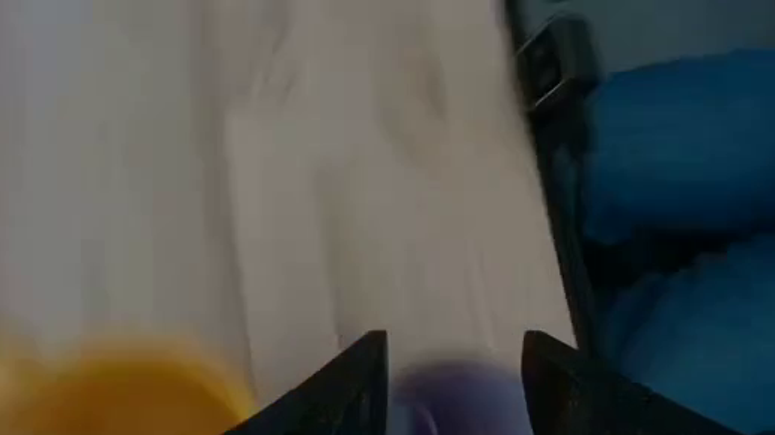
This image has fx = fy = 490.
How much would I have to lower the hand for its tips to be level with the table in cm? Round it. 17cm
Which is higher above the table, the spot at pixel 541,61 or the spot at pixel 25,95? The spot at pixel 541,61
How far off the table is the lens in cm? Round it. 27cm
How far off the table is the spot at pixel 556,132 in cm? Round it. 2cm
